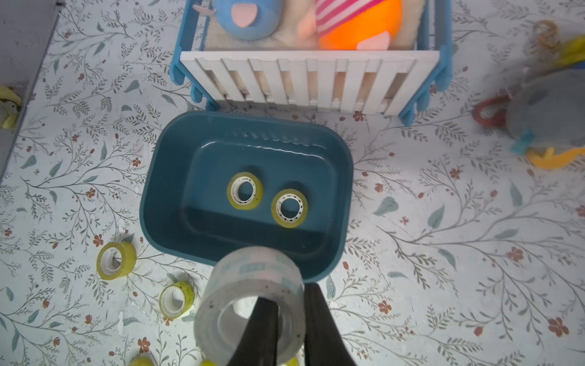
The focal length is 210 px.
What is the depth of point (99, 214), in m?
0.33
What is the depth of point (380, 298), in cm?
25.5
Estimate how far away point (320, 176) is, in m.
0.29
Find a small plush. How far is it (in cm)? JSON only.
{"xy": [352, 24], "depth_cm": 20.4}
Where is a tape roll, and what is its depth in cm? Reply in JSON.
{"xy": [116, 257], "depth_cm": 31.6}
